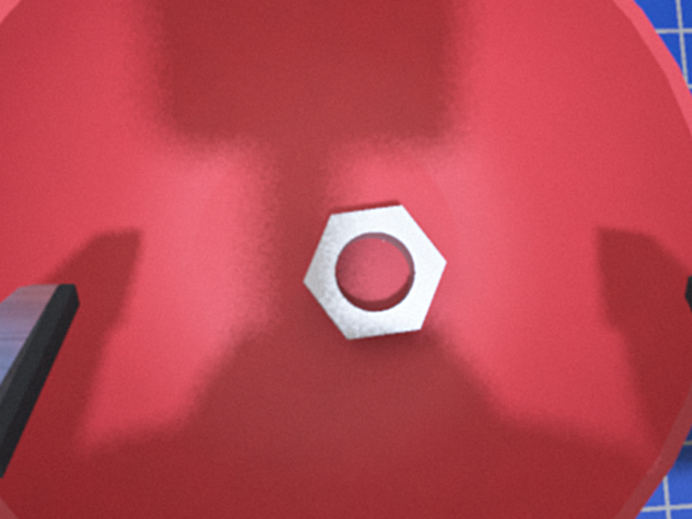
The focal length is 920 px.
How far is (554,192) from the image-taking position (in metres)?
0.197

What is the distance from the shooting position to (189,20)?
19.2 cm

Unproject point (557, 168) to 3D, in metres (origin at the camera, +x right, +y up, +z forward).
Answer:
(0.045, 0.020, 0.195)

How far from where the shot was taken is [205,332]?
0.663 feet

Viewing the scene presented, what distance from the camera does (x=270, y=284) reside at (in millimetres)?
203

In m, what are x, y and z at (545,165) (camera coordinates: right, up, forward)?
(0.043, 0.020, 0.197)

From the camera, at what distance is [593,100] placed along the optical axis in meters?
0.185

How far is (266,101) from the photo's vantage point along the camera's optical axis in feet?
0.676

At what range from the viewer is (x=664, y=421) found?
0.164 metres

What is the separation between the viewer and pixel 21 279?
7.19 inches
